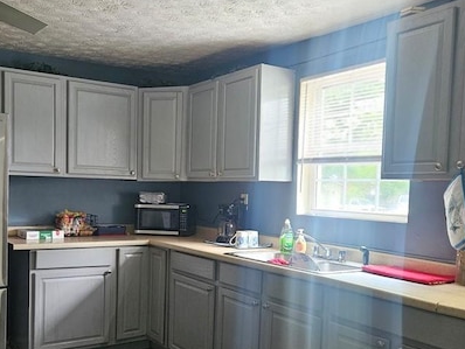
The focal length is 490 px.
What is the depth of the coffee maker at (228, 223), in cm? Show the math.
Endpoints: (228, 204), (226, 243)
Actual size ≈ 31.1 cm
Size in the image = √((228 − 226)² + (243 − 204)²) = 39 px
Depth = focal length × actual size / size in the image = 490 × 31.1 / 39 = 390.7 cm
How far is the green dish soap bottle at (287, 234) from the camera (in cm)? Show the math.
Endpoints: (286, 218), (286, 255)
Actual size ≈ 24.0 cm
Size in the image = 255 − 218 = 37 px
Depth = focal length × actual size / size in the image = 490 × 24.0 / 37 = 317.8 cm
